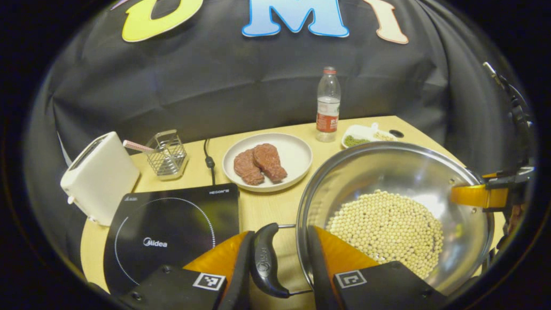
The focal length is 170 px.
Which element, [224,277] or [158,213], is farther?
[158,213]

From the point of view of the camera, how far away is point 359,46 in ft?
1.38

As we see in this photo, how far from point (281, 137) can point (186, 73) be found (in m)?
0.37

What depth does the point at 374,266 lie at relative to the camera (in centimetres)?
6.3

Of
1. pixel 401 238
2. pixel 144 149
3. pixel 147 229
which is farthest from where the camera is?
pixel 144 149

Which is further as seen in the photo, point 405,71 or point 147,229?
point 405,71

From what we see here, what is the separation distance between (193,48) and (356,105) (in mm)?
595

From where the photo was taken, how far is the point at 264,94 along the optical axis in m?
0.52

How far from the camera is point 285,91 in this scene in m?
0.53

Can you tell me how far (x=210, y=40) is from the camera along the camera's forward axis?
37.1 centimetres

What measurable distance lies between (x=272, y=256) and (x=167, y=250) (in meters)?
0.18

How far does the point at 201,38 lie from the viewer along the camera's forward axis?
13.98 inches

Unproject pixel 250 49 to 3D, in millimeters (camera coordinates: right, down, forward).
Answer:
(-77, -363, 422)

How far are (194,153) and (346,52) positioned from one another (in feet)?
2.08

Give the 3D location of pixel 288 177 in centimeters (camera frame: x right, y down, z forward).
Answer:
(2.9, 5.5, 37.1)

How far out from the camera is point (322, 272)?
7.4 centimetres

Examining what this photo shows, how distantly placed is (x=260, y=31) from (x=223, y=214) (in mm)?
553

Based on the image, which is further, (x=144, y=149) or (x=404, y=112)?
(x=404, y=112)

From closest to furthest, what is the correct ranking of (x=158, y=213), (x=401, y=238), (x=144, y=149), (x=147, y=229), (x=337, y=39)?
(x=401, y=238), (x=147, y=229), (x=158, y=213), (x=144, y=149), (x=337, y=39)

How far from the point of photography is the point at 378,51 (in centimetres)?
41.3

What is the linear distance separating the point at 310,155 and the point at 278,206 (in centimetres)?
15.7

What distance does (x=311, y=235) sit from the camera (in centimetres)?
12.5

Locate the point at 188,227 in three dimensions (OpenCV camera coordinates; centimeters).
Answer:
(-13.0, 12.4, 21.2)
